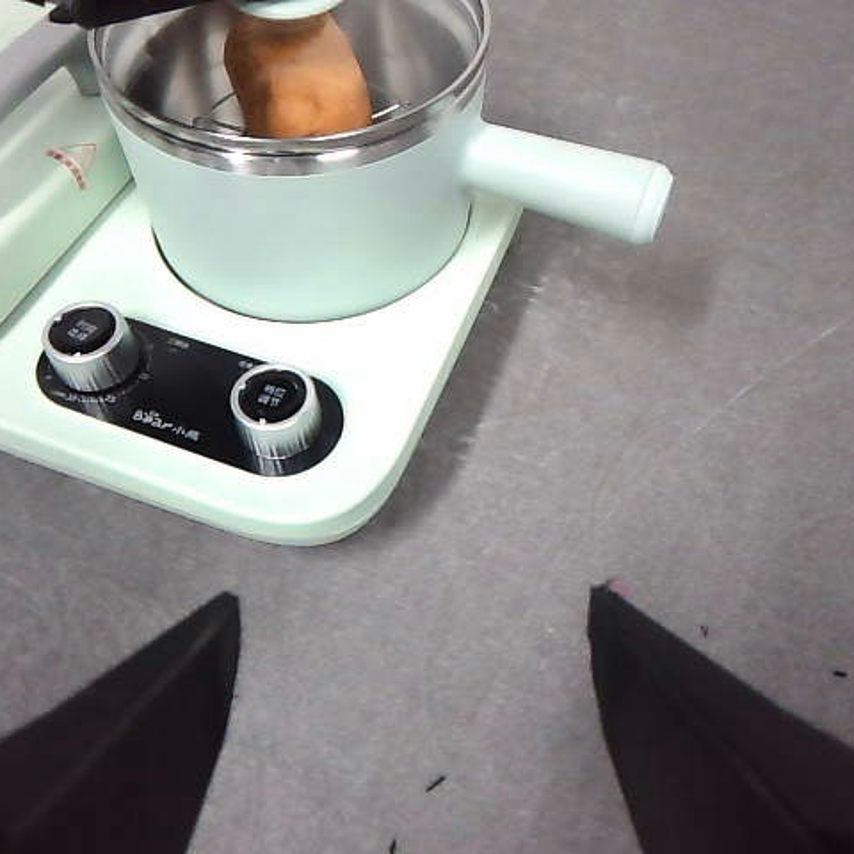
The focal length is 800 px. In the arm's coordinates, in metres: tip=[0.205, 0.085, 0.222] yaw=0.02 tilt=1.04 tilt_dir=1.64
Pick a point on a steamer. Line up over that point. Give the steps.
Steamer: at (308, 221)
Where the gripper would land: below the picture
Offset right in the picture ≈ -0.045 m
Offset up in the picture ≈ 0.198 m
Picture right, in the arm's axes = (cos(yaw), sin(yaw)) = (cos(0.02), sin(0.02)) = (1.000, 0.020)
Picture up, in the arm's axes = (-sin(yaw), cos(yaw)) = (-0.020, 1.000)
Move = offset right × picture right + offset up × picture up = -0.045 × (1.000, 0.020) + 0.198 × (-0.020, 1.000) = (-0.049, 0.197) m
New position = tip + move = (0.205, 0.085) + (-0.049, 0.197) = (0.156, 0.282) m
Distance to move = √((-0.049)² + 0.197²) = 0.203 m
Lined up before moving (within 0.02 m)? 0.203 ≥ 0.02, so no
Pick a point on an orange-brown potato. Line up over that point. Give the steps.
Orange-brown potato: at (298, 80)
Where the gripper would land: below the picture
Offset right in the picture ≈ -0.049 m
Offset up in the picture ≈ 0.250 m
Picture right, in the arm's axes = (cos(yaw), sin(yaw)) = (cos(0.02), sin(0.02)) = (1.000, 0.020)
Picture up, in the arm's axes = (-sin(yaw), cos(yaw)) = (-0.020, 1.000)
Move = offset right × picture right + offset up × picture up = -0.049 × (1.000, 0.020) + 0.250 × (-0.020, 1.000) = (-0.054, 0.249) m
New position = tip + move = (0.205, 0.085) + (-0.054, 0.249) = (0.151, 0.334) m
Distance to move = √((-0.054)² + 0.249²) = 0.255 m
Lined up before moving (within 0.02 m)? 0.255 ≥ 0.02, so no
